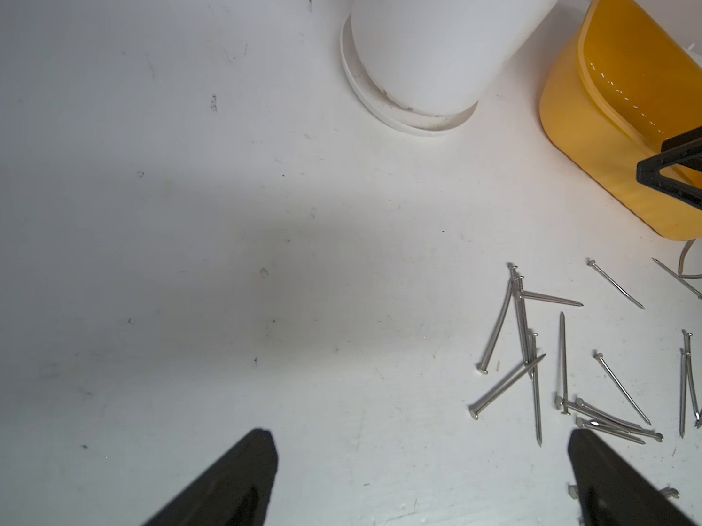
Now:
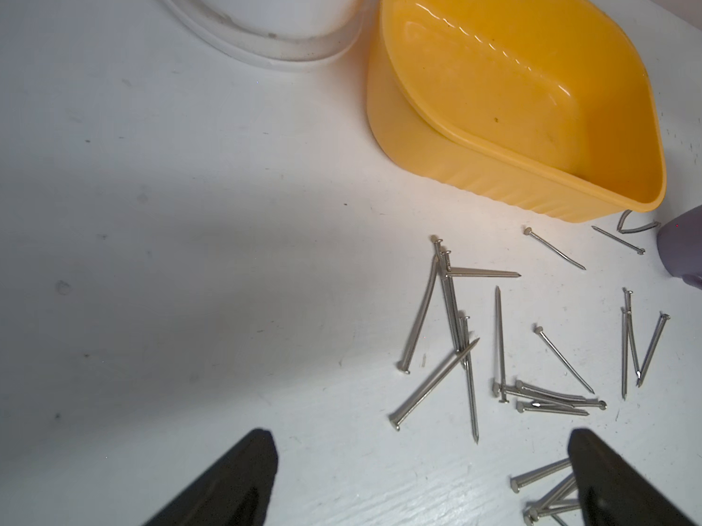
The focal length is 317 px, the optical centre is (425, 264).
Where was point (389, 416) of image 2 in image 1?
[469, 407]
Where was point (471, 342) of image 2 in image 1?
[538, 356]
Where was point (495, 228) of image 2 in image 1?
[562, 261]
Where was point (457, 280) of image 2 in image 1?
[528, 301]
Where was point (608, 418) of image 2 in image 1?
[665, 452]
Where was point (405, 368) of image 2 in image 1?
[483, 369]
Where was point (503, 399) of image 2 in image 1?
[565, 412]
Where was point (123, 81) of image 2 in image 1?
[305, 134]
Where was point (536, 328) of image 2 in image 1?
[596, 354]
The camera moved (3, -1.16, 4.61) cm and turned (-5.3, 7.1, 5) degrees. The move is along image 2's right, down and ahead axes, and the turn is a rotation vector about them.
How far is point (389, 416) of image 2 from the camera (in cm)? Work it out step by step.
Same point in image 1: (469, 407)
Lens distortion: small, but non-square pixels can throw off triangulation
Depth ≈ 17.9 cm
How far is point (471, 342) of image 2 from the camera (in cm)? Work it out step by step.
Same point in image 1: (538, 356)
Lens distortion: small
Corrected for the turn = (538, 356) rotated by (5.3, -7.1, -5) degrees = (499, 314)
Disparity in x = 499 - 471 = 28 px
Pixels from centre = 499 - 425 = 74 px
Depth = (focal length · move right - pixels from centre · move ahead) / disparity = (317 · 3 - 74 · 4.61) / 28 = (951 - 341.14) / 28 = 609.86 / 28 = 21.8 cm
